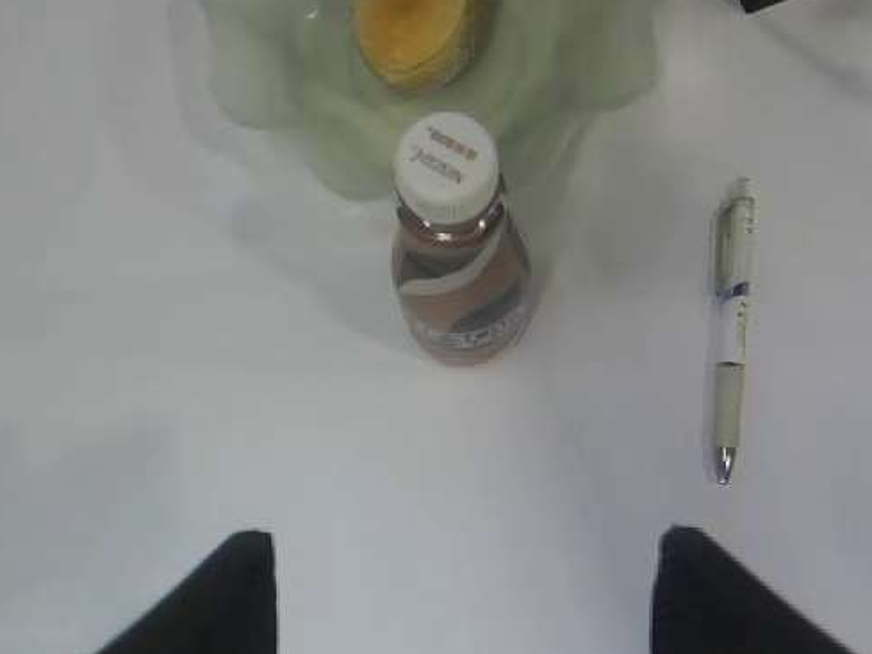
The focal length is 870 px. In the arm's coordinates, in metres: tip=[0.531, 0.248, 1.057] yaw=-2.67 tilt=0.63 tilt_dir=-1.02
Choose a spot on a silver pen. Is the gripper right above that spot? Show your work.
Silver pen: at (737, 221)
Where the gripper would land: (490, 595)
Error right in the picture ≈ 0.119 m
Error up in the picture ≈ 0.174 m
Picture right, in the arm's axes = (cos(yaw), sin(yaw)) = (cos(-2.67), sin(-2.67)) = (-0.891, -0.454)
Picture up, in the arm's axes = (-sin(yaw), cos(yaw)) = (0.454, -0.891)
Move = error right * picture right + error up * picture up = 0.119 * (-0.891, -0.454) + 0.174 * (0.454, -0.891) = (-0.027, -0.209) m
New position = tip + move = (0.531, 0.248) + (-0.027, -0.209) = (0.504, 0.039) m
Length of the move = sqrt((-0.027)^2 + (-0.209)^2) = 0.211 m
Lined up (within 0.02 m)? 0.211 >= 0.02, so no
